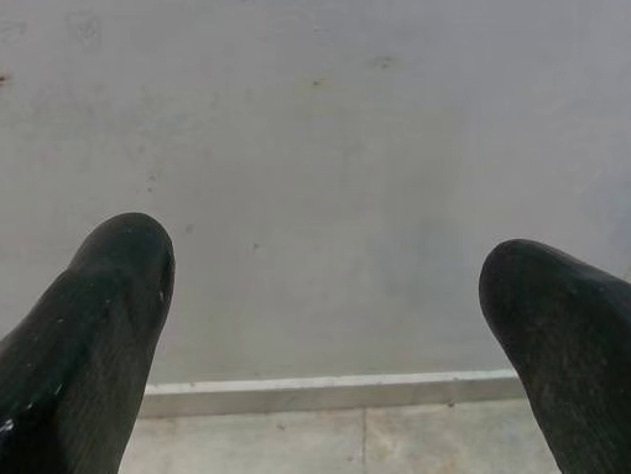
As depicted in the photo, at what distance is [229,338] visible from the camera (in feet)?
2.648

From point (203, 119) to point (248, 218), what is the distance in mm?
147

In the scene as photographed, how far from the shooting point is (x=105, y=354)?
67 mm

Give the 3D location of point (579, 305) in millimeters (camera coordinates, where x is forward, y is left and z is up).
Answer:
(76, -39, -10)

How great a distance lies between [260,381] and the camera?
34.88 inches

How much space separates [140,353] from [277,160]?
52.7 centimetres

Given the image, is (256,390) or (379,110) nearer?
(379,110)

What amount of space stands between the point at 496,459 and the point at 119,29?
2.940 feet

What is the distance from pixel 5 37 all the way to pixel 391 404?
825 millimetres

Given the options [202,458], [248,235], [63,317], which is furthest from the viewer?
[202,458]

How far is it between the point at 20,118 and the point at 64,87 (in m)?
0.065

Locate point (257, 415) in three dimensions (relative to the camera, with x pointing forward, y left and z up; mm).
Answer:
(921, 105, -323)

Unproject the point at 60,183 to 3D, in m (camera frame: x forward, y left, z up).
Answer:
(0.585, 0.302, 0.063)

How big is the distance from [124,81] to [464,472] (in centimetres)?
82.0

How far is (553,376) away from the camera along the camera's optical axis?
81mm

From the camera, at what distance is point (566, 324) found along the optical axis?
78 millimetres

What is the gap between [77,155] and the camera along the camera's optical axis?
0.564m

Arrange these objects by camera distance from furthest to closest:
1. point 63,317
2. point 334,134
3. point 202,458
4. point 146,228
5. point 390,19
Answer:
point 202,458 > point 334,134 > point 390,19 > point 146,228 > point 63,317

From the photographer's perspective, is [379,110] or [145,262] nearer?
[145,262]

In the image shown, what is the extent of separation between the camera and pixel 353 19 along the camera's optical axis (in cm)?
50.3

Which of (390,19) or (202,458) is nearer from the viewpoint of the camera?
(390,19)

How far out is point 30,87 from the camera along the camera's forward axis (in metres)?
0.507

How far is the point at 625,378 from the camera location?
66 mm
